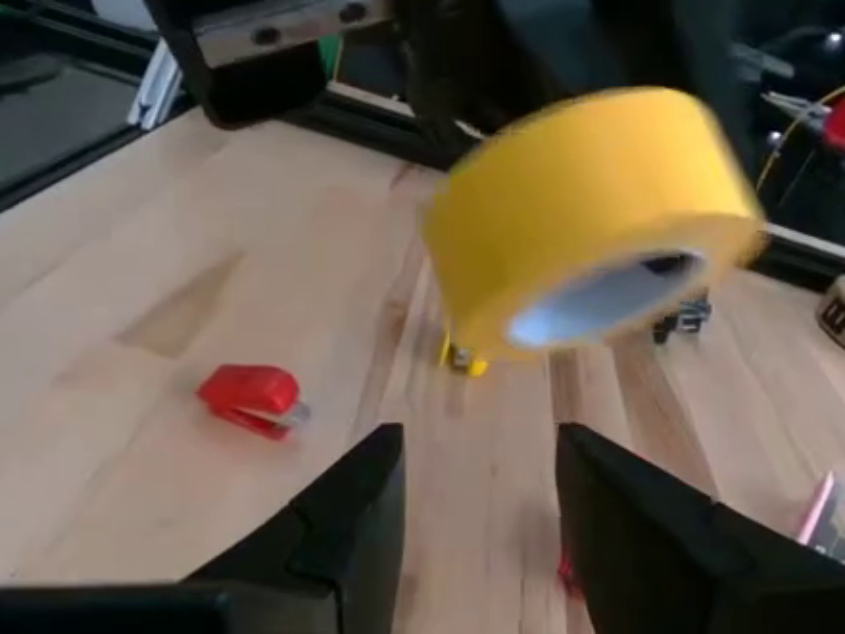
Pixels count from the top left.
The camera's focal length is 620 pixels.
my fingertips and the yellow tape roll, less than 0.1m apart? Yes or no?

yes

